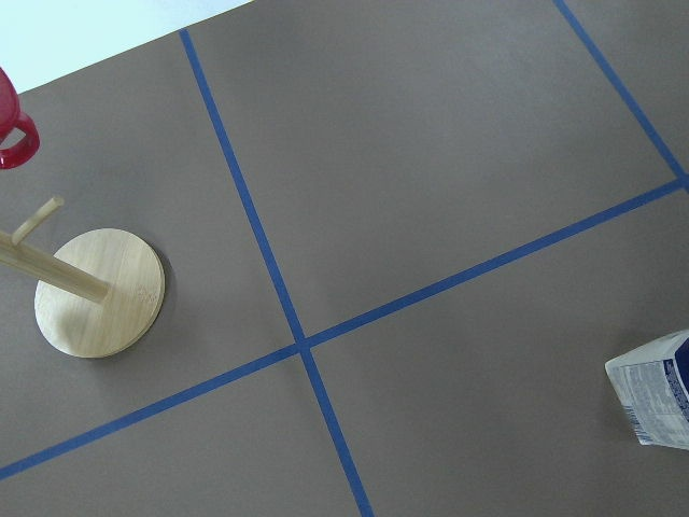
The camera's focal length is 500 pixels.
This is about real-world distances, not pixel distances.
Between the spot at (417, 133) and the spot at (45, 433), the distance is 45.9 centimetres.
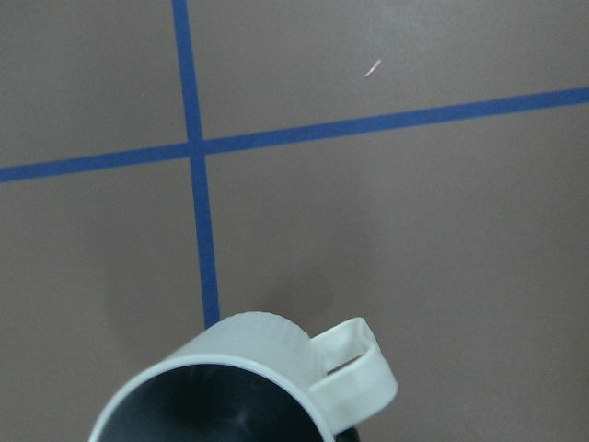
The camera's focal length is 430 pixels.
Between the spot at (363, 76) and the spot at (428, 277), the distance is 13.1 centimetres.
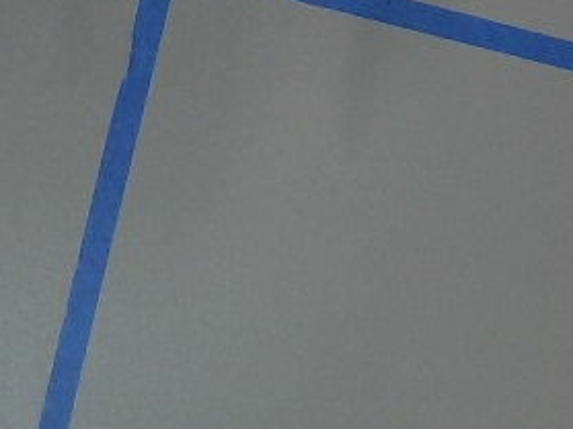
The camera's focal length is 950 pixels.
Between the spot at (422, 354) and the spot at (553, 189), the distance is 7.5 centimetres.
